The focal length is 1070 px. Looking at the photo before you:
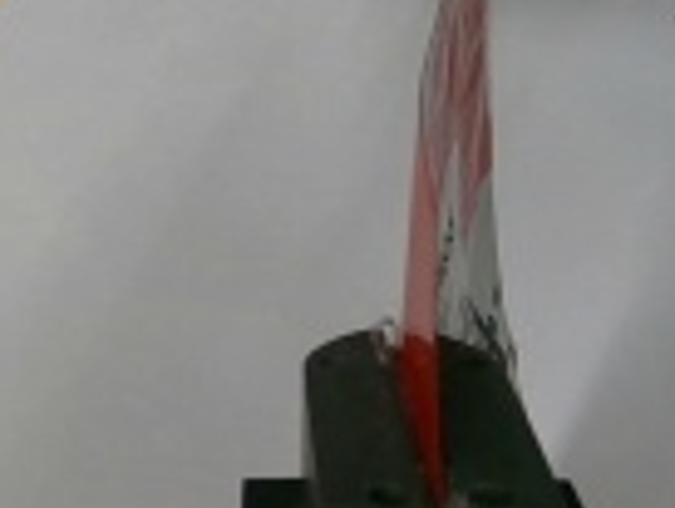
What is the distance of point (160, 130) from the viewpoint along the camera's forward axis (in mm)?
446

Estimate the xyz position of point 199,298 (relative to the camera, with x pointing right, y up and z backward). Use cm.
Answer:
(-5.1, -1.7, -39.2)

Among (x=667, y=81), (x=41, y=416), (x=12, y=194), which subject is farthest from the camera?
(x=12, y=194)

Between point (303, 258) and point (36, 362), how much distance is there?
0.346 feet

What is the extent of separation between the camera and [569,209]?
385 millimetres

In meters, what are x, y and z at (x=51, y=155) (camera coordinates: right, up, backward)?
(-0.120, 0.041, -0.449)

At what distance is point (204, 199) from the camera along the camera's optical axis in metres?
0.419

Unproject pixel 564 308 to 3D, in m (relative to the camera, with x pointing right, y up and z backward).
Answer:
(0.075, -0.019, -0.362)

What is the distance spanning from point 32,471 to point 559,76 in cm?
24.5

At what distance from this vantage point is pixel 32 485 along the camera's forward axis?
0.359 meters

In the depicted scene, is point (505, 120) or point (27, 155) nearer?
point (505, 120)

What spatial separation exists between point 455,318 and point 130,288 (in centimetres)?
29.1

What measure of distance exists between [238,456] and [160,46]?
20.4 centimetres

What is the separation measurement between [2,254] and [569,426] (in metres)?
0.230

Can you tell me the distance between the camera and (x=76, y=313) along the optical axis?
0.398 m

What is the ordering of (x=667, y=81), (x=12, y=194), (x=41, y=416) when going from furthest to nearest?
(x=12, y=194), (x=667, y=81), (x=41, y=416)

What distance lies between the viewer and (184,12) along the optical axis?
48.4 centimetres

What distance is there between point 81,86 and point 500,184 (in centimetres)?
19.2

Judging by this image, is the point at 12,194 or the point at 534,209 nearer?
the point at 534,209

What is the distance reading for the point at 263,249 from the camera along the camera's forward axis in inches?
15.75

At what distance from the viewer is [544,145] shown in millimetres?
404

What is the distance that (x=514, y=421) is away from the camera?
0.096 metres
